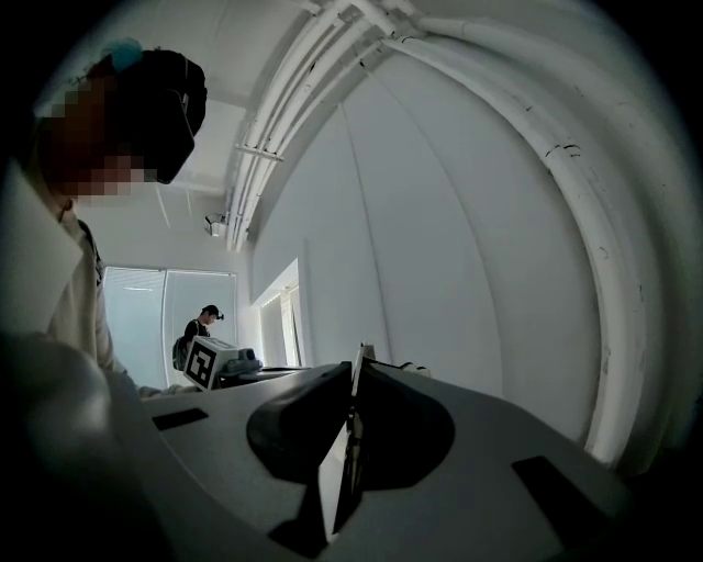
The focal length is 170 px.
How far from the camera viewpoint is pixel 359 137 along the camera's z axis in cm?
67.7

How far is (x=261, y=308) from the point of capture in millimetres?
2491

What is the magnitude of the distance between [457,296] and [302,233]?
3.181ft

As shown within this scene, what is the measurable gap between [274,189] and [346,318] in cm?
225.1

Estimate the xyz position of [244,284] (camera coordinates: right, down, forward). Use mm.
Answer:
(-1912, 91, 2594)

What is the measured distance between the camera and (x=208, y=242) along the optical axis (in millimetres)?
2422

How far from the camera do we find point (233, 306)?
2.401 meters

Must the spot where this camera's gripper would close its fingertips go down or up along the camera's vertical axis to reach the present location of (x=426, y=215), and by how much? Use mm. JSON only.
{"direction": "up", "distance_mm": 234}

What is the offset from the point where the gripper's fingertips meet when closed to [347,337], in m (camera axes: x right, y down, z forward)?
(-0.018, 0.181, 0.541)

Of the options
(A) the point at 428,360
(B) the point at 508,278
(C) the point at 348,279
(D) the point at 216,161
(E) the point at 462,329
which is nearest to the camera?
(B) the point at 508,278

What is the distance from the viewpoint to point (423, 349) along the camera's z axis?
1.360 ft

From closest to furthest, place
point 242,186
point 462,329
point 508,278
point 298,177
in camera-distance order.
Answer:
point 508,278 → point 462,329 → point 298,177 → point 242,186

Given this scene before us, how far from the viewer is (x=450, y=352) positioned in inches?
14.13

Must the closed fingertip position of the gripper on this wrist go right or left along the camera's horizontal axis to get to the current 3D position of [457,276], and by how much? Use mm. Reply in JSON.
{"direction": "right", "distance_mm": 258}

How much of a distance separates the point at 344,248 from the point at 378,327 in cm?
35.7

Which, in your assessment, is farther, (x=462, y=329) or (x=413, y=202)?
(x=413, y=202)

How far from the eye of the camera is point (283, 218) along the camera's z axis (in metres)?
1.435

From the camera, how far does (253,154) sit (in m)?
1.138

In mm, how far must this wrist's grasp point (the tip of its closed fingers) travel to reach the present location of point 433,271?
382

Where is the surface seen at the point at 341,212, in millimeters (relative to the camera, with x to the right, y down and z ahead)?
(-60, -313, 738)

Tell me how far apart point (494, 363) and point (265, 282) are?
1963 millimetres

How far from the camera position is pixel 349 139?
0.740 metres

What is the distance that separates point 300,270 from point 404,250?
673 millimetres

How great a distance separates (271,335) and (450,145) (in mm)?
2427

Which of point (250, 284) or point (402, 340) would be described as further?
point (250, 284)

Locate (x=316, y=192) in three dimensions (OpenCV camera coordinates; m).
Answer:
(-0.231, -0.544, 0.953)

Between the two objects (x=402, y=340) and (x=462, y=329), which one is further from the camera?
(x=402, y=340)
